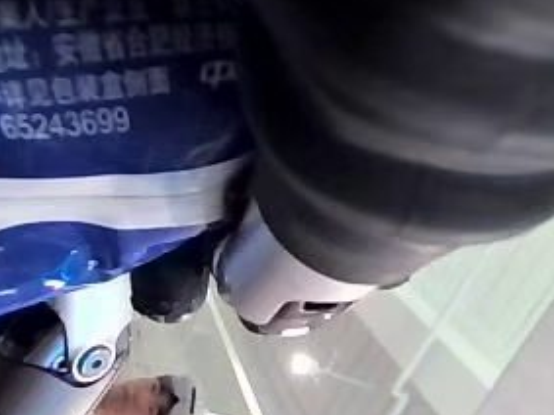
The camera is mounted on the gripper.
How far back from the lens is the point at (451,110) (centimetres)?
approx. 6.0 centimetres

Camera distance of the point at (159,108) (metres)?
approx. 0.093 metres

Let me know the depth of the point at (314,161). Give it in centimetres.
approx. 7.5 centimetres

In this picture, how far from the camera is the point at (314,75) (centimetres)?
approx. 6.5 centimetres

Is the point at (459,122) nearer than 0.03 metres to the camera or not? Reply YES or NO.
NO

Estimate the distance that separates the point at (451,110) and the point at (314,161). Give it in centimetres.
approx. 2.0 centimetres

